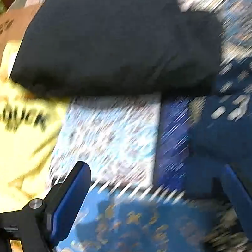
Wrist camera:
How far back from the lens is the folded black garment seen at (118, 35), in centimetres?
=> ~19.6cm
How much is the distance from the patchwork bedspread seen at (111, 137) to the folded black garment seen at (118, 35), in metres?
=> ~0.115m
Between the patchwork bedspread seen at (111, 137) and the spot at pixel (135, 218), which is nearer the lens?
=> the spot at pixel (135, 218)
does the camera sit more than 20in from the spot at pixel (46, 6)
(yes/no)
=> no
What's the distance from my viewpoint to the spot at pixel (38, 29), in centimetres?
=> ~20.4cm
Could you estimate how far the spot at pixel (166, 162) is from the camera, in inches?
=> ~7.7in
